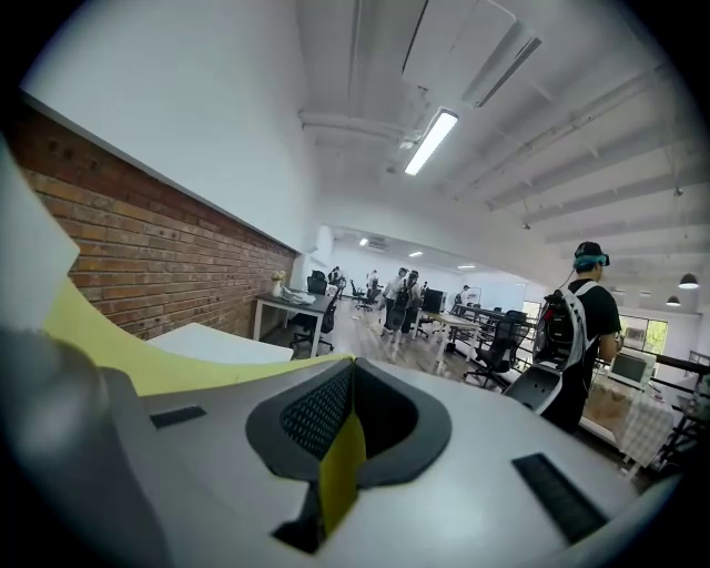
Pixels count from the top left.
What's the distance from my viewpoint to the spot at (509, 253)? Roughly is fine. 12 feet
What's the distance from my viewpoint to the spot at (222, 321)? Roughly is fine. 4 feet
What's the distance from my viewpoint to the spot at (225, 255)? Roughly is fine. 4 feet
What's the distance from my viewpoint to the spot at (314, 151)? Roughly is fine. 7 feet
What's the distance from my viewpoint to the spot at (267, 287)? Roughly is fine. 7 feet
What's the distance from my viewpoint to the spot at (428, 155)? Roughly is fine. 6 feet
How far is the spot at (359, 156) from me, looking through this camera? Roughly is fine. 8 feet
